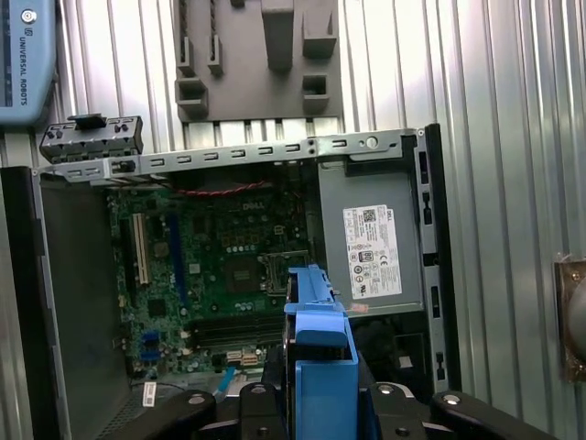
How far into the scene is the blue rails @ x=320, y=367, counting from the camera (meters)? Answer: 0.116
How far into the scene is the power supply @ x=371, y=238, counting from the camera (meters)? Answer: 0.309
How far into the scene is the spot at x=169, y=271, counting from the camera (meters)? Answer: 0.449
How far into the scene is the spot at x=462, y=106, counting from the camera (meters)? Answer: 0.466
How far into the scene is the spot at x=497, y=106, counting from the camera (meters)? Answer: 0.467
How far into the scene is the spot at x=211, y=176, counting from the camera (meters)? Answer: 0.304
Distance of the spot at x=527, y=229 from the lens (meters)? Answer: 0.470
